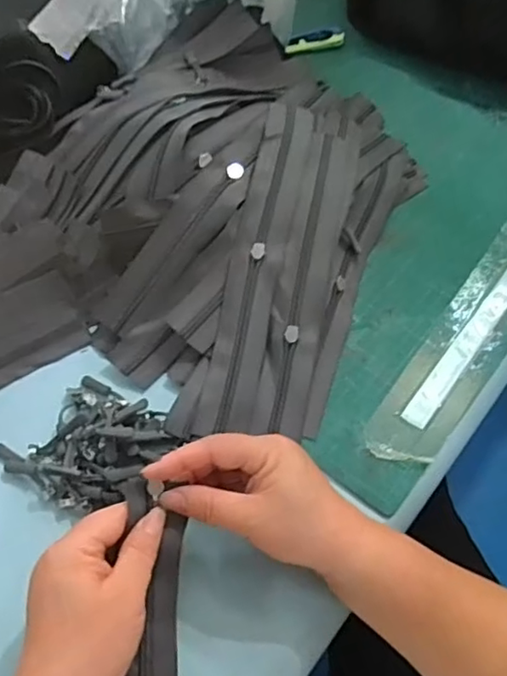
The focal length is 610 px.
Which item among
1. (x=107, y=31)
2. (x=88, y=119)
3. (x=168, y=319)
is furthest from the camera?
(x=107, y=31)

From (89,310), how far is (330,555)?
0.889ft

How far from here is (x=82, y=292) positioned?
1.605 ft

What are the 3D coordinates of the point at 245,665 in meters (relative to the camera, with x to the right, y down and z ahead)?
(-0.005, 0.202, 0.363)

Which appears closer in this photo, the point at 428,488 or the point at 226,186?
the point at 428,488

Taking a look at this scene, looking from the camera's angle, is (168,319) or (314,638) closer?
(314,638)

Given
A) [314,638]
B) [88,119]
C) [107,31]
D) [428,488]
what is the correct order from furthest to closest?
[107,31] → [88,119] → [428,488] → [314,638]

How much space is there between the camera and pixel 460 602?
1.093 feet

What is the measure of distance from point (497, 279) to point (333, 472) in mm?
222

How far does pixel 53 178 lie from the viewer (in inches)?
20.10

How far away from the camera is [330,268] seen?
18.91 inches

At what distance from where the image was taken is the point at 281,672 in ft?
1.19

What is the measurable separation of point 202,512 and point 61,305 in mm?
216

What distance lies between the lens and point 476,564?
0.56 m

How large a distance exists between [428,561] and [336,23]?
0.58 m

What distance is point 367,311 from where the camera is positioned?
0.50m

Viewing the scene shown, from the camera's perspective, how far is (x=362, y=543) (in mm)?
348

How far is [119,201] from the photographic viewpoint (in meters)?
0.49

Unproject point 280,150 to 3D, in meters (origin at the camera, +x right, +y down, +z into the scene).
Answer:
(0.022, -0.151, 0.501)

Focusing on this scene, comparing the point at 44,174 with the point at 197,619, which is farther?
the point at 44,174

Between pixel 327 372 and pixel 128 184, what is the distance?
0.706ft

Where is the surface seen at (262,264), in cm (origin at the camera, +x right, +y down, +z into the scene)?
(0.7, -5.6, 47.5)

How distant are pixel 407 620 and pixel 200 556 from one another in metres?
0.14
